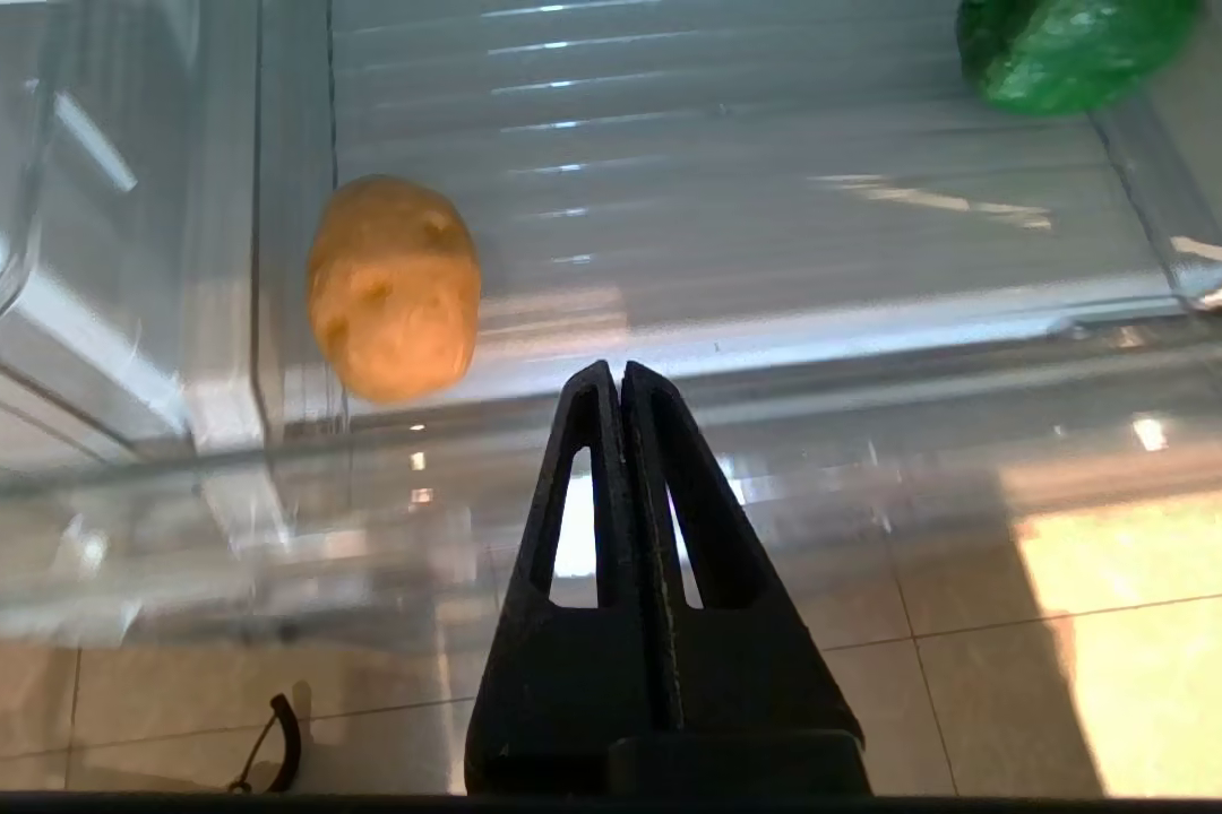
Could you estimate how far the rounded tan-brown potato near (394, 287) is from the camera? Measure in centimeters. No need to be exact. 26 centimeters
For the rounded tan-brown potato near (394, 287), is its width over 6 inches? no
